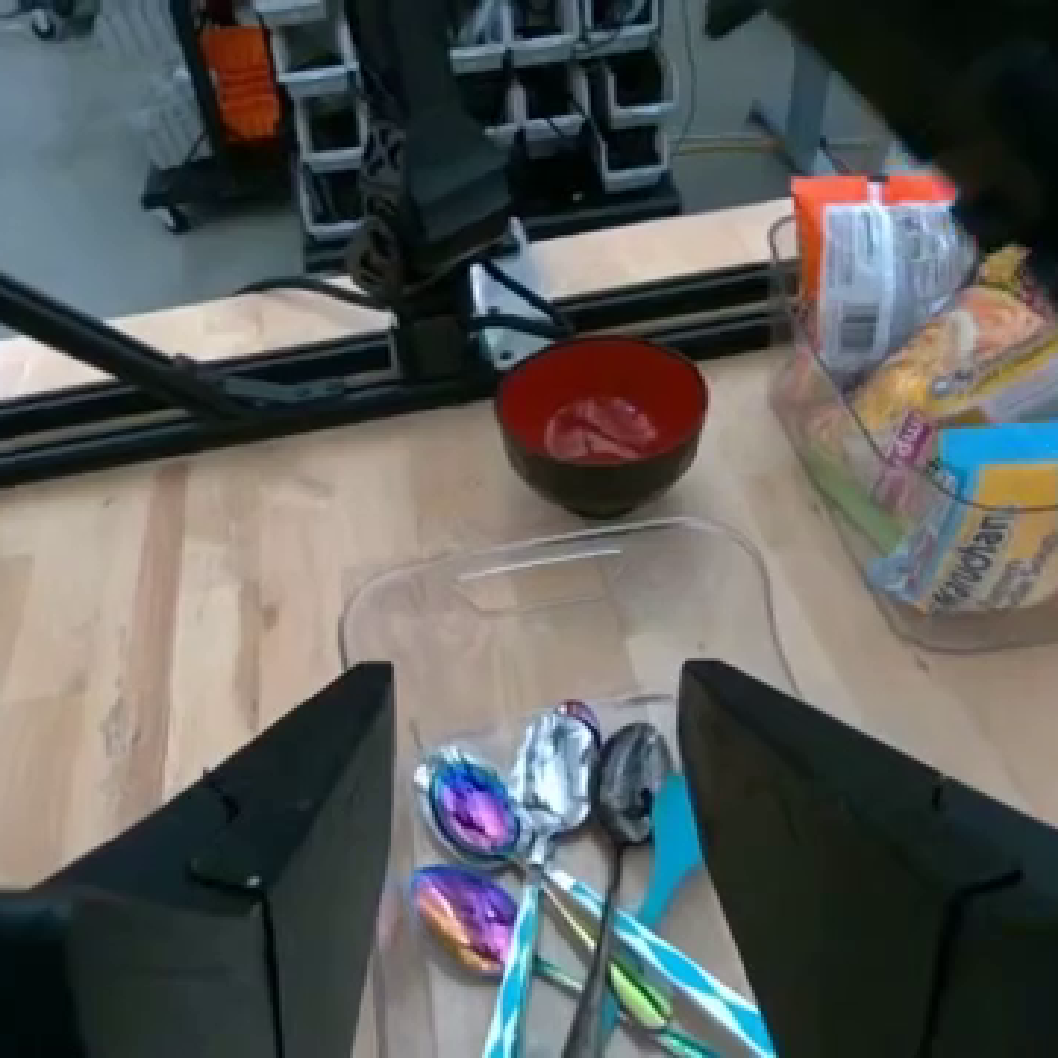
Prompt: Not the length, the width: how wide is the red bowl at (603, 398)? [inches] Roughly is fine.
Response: 4

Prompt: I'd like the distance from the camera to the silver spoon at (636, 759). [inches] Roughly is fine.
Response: 16

